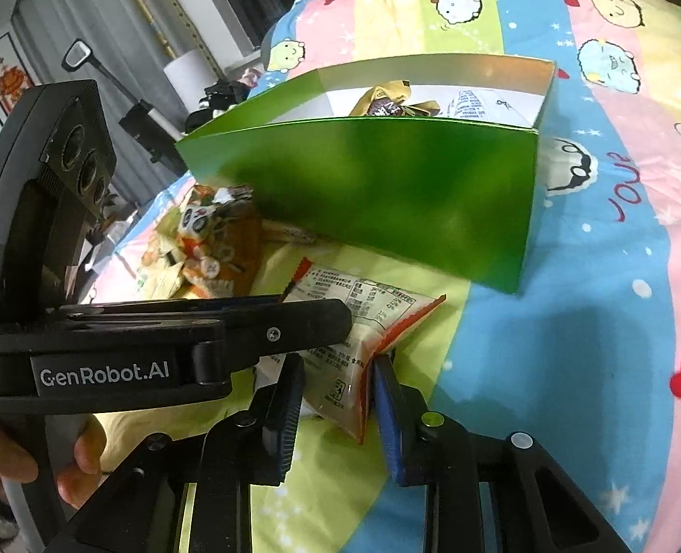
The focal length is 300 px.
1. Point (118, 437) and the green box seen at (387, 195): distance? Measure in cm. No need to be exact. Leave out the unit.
22
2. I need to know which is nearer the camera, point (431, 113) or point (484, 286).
point (484, 286)
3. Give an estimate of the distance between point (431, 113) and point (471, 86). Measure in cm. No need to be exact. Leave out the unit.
5
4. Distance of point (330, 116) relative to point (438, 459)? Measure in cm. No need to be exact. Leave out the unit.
37
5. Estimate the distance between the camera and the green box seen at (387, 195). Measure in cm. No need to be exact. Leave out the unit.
12
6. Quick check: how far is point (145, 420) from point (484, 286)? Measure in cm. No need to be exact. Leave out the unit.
21
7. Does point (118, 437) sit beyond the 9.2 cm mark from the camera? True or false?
True.
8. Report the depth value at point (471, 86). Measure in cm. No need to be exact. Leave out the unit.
21
